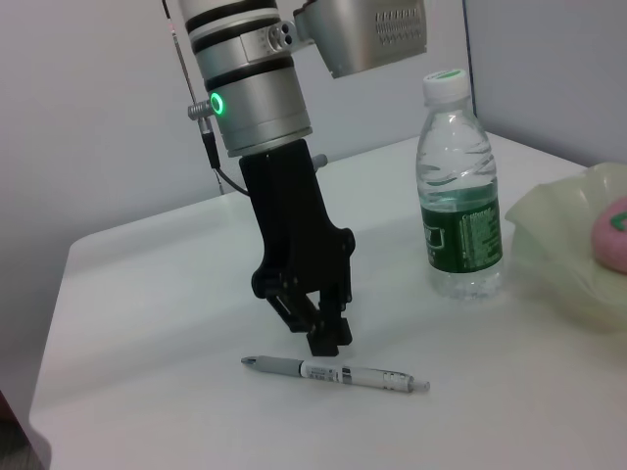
<question>Of the point at (582, 160) and the point at (400, 241), which is a longer way from the camera?</question>
<answer>The point at (582, 160).</answer>
<question>Camera distance of the point at (202, 389)?</question>
<answer>45.5 cm.</answer>
<question>what depth is the point at (250, 447) at</question>
<answer>38.7 cm.</answer>
